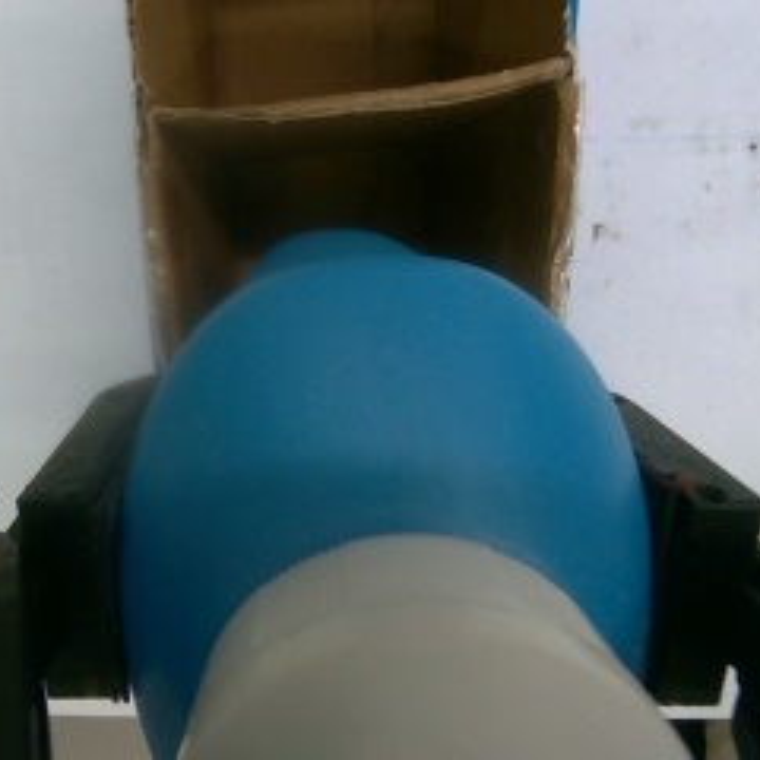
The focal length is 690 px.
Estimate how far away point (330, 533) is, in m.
0.064
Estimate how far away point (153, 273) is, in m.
0.164
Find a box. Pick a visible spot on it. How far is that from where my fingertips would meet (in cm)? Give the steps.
Where the fingertips would meet: pixel (347, 427), depth: about 11.4 cm
Box: pixel (375, 115), depth: about 16.9 cm
Ahead = object depth - fingertip depth = 16.9 - 11.4 = 5.5 cm
Right of the fingertips: about 1.2 cm
Down from the fingertips: about -7.3 cm
Distance = sqrt(ahead^2 + right^2 + down^2) = sqrt(5.5^2 + 1.2^2 + (-7.3)^2) = 9.2 cm
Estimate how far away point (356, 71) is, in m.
0.302
